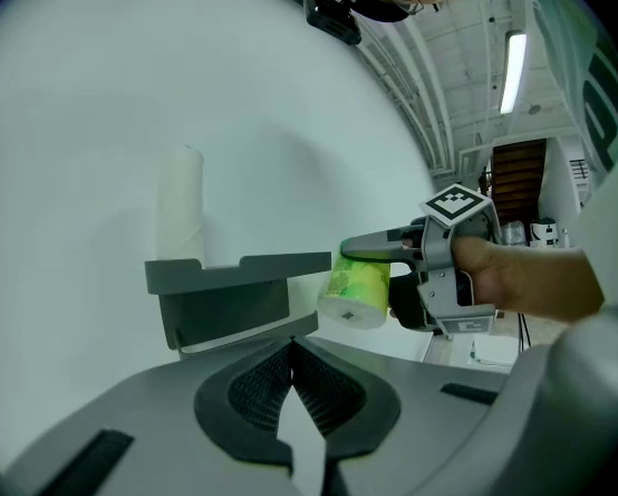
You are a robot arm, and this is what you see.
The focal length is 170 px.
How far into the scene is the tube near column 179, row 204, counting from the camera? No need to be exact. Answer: Roughly 11 cm.
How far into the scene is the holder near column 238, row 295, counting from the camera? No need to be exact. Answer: Roughly 20 cm.
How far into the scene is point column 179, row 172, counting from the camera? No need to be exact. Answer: Roughly 10 cm.
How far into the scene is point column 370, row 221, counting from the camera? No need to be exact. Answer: Roughly 46 cm.
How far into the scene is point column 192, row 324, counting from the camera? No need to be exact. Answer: Roughly 16 cm.
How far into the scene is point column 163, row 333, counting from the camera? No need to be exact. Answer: Roughly 13 cm.
